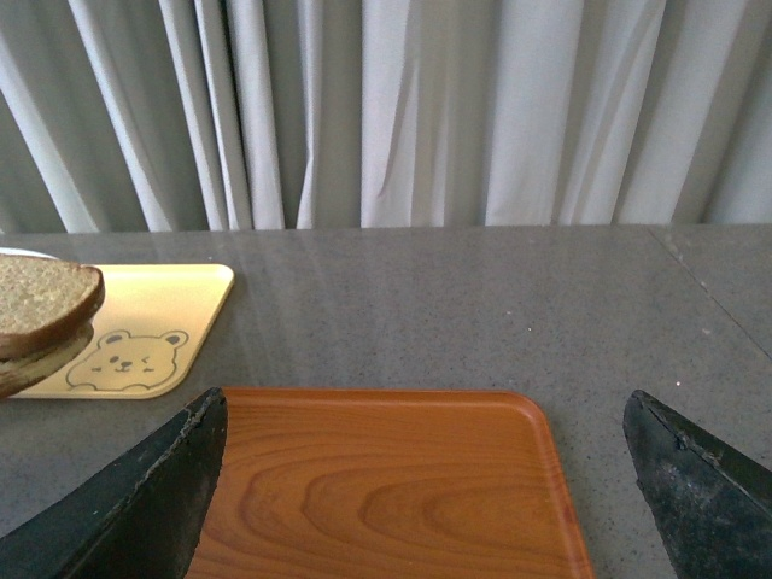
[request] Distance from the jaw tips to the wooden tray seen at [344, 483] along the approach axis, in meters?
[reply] Approximately 0.164 meters
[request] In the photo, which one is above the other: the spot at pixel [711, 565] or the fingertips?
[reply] The fingertips
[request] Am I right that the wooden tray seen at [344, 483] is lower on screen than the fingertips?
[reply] Yes
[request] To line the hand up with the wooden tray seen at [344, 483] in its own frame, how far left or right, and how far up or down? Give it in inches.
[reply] 1.6 inches left, 9.1 inches down
